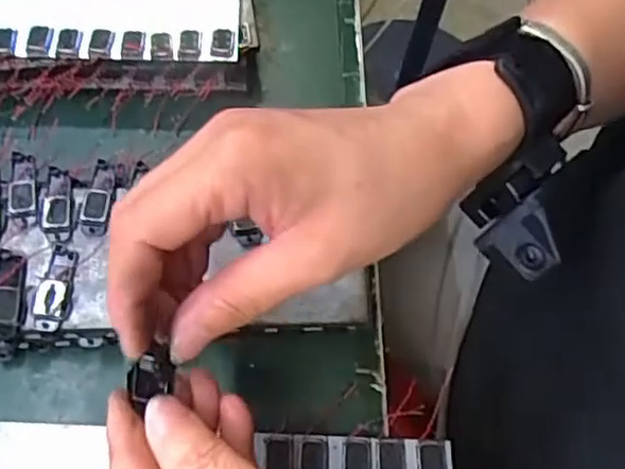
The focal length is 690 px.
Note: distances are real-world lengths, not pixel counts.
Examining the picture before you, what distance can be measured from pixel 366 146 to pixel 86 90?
0.20 metres

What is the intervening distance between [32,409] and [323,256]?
17.1 cm

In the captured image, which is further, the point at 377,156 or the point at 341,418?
the point at 341,418

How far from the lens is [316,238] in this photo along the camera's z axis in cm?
22.9

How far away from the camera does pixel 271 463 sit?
11.81 inches

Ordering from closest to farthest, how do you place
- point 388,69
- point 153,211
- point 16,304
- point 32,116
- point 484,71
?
1. point 153,211
2. point 484,71
3. point 16,304
4. point 32,116
5. point 388,69

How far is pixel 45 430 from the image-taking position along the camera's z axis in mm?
301

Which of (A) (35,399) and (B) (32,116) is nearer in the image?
(A) (35,399)

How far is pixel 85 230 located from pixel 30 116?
0.09 metres

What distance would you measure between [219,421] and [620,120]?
0.24m

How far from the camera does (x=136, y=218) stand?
21.4 centimetres

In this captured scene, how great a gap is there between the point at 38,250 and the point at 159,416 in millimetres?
126

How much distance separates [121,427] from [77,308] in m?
0.10

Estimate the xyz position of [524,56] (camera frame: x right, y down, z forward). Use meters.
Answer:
(0.080, -0.067, 0.265)

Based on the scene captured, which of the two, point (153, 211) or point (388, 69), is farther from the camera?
point (388, 69)

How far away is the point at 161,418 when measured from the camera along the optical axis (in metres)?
0.23

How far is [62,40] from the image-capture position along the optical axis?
0.36 m

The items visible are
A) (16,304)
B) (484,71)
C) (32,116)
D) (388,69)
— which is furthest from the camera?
(388,69)

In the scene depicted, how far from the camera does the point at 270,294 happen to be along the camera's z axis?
236mm

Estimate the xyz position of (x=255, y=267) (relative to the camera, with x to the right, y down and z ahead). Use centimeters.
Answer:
(-1.9, 1.1, 23.3)

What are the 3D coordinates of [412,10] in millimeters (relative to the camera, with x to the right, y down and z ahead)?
(192, -434, 1346)

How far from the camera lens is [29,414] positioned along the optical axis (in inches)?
12.23

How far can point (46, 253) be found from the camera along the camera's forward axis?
313mm
